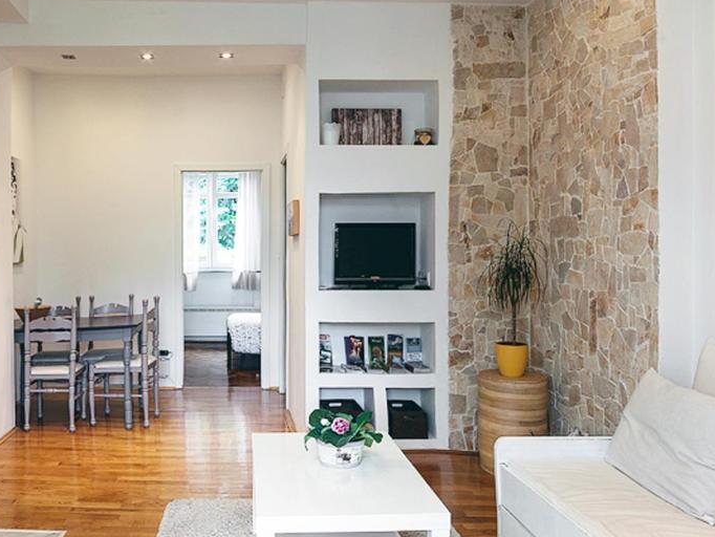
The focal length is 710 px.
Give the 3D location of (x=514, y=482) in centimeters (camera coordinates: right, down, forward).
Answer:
(66, 91, 300)

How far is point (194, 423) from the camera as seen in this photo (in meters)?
5.42

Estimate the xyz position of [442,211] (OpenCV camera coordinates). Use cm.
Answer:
(55, -37, 472)

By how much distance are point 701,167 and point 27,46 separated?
4010 mm

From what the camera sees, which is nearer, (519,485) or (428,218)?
(519,485)

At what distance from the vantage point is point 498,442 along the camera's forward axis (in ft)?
10.4

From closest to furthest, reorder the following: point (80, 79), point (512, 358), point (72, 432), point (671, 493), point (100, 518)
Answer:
point (671, 493), point (100, 518), point (512, 358), point (72, 432), point (80, 79)

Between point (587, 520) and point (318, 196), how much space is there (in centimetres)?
283

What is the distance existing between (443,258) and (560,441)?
179 cm

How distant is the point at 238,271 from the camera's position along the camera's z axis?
10.0 meters

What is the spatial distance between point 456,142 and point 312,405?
1984mm

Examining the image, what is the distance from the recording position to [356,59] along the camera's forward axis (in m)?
4.68

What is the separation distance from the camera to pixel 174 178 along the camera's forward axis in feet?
22.8

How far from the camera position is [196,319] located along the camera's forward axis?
10.1 m

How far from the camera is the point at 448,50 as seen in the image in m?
4.76

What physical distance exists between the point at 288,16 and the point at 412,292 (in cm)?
197

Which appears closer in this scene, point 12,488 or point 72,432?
point 12,488

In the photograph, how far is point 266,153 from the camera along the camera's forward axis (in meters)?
7.04

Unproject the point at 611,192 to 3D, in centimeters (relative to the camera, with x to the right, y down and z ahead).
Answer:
(130, -39, 376)

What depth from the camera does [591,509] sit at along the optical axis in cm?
250

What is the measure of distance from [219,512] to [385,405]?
5.22 feet

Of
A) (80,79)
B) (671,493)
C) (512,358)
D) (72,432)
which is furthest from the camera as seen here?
(80,79)

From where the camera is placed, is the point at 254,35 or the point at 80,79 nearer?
the point at 254,35
